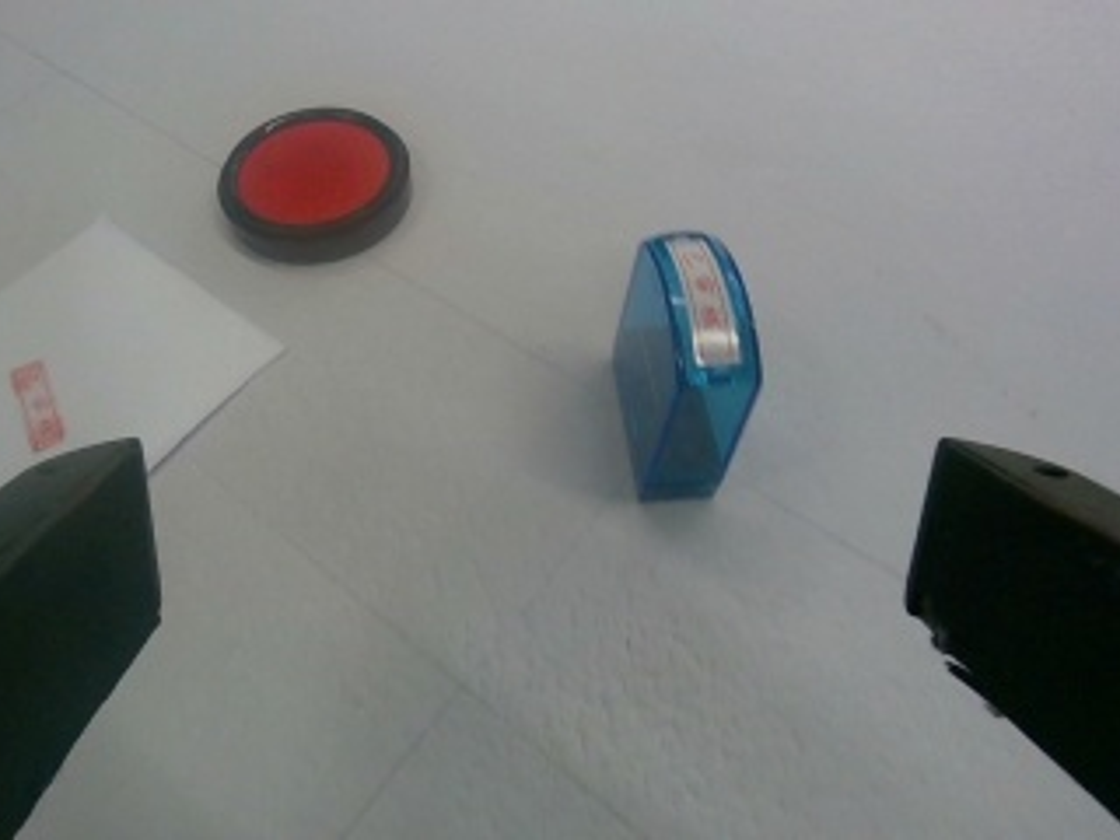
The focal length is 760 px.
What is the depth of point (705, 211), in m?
0.267
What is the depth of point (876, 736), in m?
0.177
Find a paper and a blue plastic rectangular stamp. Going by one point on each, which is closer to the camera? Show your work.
Paper: at (103, 355), depth ≈ 25.1 cm
Blue plastic rectangular stamp: at (687, 358), depth ≈ 16.8 cm
Comparison: 16.8 < 25.1
Closer to the camera: blue plastic rectangular stamp
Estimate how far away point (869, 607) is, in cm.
19.3
